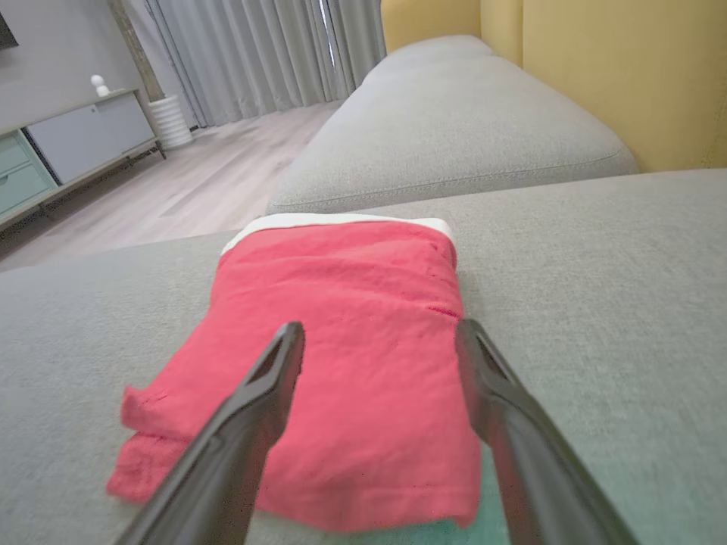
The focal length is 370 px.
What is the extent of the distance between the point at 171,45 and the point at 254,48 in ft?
2.52

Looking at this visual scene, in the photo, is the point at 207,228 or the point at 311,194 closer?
the point at 311,194

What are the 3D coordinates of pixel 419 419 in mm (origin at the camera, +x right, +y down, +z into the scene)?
(20, 53, 130)

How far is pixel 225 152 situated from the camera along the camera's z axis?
2.63m

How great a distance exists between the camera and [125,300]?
311 millimetres

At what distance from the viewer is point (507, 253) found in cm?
25.3

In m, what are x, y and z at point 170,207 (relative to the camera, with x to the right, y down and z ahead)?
(-0.941, -0.317, 1.861)

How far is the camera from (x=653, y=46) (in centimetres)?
48.5

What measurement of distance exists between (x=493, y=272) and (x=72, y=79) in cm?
337.9

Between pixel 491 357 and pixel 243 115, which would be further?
pixel 243 115

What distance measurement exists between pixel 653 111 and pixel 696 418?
517 mm

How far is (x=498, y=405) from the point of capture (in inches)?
2.91

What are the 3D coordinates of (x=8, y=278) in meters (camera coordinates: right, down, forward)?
(-0.435, 0.007, 0.454)

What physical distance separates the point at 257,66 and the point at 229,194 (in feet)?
7.29

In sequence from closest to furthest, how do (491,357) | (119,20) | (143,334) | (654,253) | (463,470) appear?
(491,357) → (463,470) → (654,253) → (143,334) → (119,20)

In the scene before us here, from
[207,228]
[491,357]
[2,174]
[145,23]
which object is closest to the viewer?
[491,357]

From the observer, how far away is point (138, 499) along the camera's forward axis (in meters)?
0.15

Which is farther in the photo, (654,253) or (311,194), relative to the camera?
(311,194)

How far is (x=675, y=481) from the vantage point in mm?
120

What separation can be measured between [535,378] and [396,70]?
4.792 ft

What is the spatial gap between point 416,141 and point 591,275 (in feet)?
1.41

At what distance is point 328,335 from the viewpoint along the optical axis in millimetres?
162

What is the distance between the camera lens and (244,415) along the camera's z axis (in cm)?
7.2
